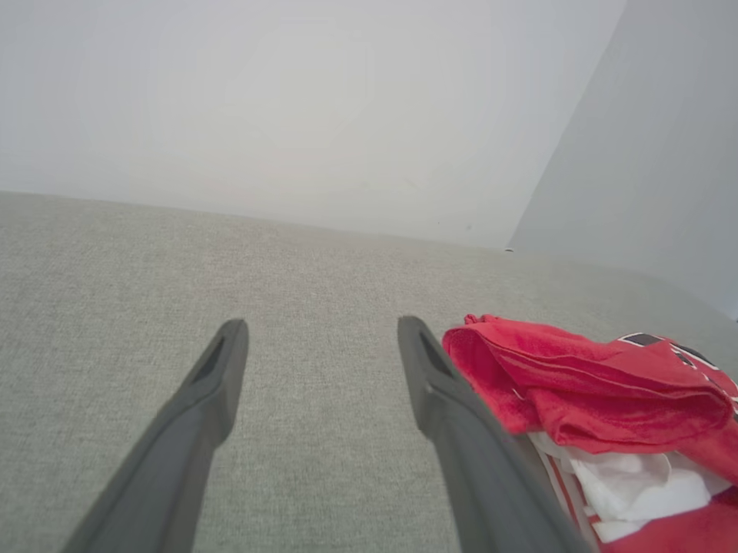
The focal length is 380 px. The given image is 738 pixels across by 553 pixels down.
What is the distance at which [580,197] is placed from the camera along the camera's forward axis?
809 millimetres

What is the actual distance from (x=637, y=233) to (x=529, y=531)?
1046 millimetres

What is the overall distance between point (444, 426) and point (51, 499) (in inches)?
7.11

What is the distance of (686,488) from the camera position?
211mm

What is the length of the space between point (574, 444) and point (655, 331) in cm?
29.3

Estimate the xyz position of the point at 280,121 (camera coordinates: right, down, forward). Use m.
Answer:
(-0.138, -0.242, 0.579)

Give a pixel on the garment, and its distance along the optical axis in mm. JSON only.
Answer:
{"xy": [606, 399], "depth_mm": 211}

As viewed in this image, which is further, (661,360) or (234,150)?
(234,150)

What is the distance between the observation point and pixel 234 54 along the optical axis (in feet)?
1.695

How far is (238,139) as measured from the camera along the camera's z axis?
1.892ft

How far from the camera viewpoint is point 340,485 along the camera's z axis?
0.609ft

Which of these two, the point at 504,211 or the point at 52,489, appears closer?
the point at 52,489

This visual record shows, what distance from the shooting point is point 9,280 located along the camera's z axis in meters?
0.236

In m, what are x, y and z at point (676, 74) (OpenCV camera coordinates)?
(0.553, -0.363, 0.715)

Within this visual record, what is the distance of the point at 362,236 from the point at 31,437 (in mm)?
351

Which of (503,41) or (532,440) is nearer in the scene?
(532,440)

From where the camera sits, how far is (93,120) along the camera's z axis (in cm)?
50.9

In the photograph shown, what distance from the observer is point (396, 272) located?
0.376m
